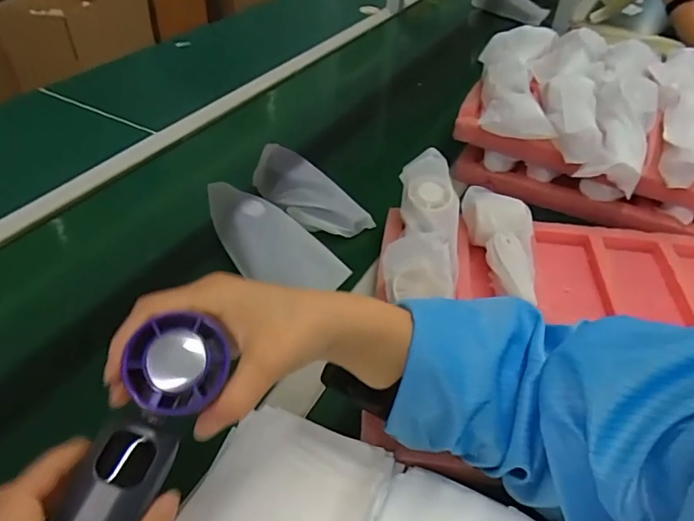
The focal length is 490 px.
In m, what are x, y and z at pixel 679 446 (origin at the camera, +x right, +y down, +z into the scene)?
(0.170, 0.095, 0.253)

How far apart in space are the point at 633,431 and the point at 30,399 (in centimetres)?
50.8

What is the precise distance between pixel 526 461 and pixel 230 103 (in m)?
0.690

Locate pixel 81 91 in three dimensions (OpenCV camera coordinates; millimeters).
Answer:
(-449, -284, 831)

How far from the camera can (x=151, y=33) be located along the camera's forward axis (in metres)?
2.354

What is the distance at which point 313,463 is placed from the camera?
0.384m

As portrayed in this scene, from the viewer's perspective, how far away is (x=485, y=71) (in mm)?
715

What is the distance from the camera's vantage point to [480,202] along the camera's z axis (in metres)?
0.580

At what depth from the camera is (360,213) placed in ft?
2.077

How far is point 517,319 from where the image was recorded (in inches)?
15.04

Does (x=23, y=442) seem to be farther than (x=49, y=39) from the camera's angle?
No

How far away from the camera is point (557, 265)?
587mm

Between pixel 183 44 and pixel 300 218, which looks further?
pixel 183 44

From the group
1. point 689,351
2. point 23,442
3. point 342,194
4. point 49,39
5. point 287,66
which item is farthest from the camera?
point 49,39

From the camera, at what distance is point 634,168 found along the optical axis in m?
0.577

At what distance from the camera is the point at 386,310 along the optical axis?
336 millimetres

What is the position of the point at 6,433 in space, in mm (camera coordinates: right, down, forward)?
(-315, 159, 455)

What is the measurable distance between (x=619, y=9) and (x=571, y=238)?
3.191 ft

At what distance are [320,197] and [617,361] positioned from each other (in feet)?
1.394

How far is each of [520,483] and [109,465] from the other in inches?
10.79

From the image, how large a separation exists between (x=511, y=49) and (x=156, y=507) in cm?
72.8

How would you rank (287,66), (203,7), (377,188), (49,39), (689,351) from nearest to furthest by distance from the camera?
(689,351), (287,66), (377,188), (49,39), (203,7)

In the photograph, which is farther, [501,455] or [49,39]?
[49,39]
